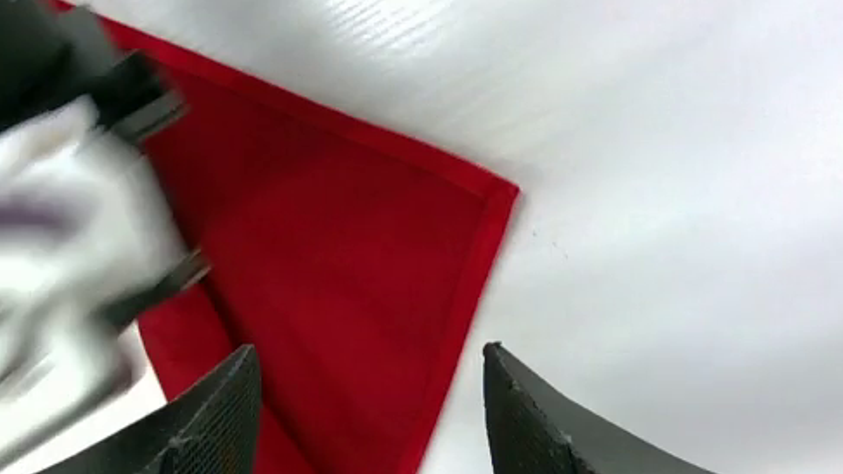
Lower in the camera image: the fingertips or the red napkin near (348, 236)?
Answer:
The fingertips are lower in the camera image.
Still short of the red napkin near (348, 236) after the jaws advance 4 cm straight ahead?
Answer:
Yes
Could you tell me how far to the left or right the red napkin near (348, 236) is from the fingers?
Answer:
The lateral move that lines the hand up with the red napkin near (348, 236) is 0.8 cm left.
